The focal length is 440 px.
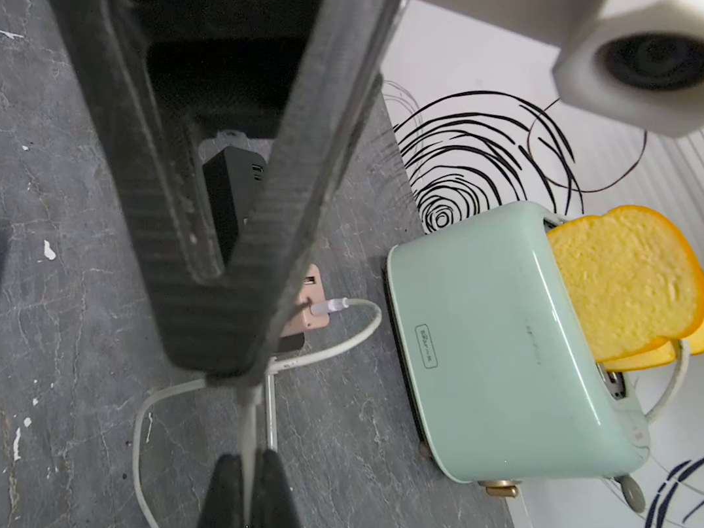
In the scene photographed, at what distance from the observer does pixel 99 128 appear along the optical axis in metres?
0.068

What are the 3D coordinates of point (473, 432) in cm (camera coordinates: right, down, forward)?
(9.9, 13.8, 44.3)

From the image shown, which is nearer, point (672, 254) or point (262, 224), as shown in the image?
point (262, 224)

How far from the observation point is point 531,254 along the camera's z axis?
0.429 meters

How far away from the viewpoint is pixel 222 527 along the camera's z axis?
0.073m

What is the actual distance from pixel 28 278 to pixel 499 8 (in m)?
0.248

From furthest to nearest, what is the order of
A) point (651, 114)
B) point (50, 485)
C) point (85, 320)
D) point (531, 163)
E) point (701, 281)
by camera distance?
point (531, 163) → point (701, 281) → point (85, 320) → point (50, 485) → point (651, 114)

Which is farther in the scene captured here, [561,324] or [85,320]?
[561,324]

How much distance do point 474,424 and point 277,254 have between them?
40.7 centimetres

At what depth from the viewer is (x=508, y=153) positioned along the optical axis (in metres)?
0.646

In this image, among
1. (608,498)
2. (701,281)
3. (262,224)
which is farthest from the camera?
(608,498)

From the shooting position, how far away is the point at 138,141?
69mm

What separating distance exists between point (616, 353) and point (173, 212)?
420 millimetres

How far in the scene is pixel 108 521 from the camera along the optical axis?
22.1 centimetres

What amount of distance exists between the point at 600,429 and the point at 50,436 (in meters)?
0.388

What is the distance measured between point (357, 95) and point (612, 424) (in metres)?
0.402

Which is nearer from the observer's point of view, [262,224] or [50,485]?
[262,224]

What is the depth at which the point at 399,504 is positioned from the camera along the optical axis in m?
0.428

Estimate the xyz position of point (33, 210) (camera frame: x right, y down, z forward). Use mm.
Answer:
(-190, -29, 226)

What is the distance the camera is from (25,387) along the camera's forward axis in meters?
0.202

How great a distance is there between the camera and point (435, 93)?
70.3 cm

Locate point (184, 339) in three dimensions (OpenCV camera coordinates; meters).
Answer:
(-0.029, 0.012, 0.073)
